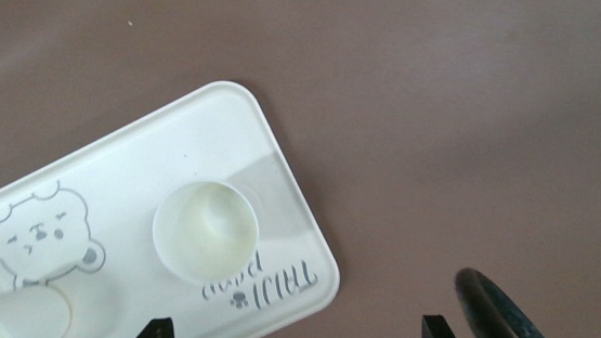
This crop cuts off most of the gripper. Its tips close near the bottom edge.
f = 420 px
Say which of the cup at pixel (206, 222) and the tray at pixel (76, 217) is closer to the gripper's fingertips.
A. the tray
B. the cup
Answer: B
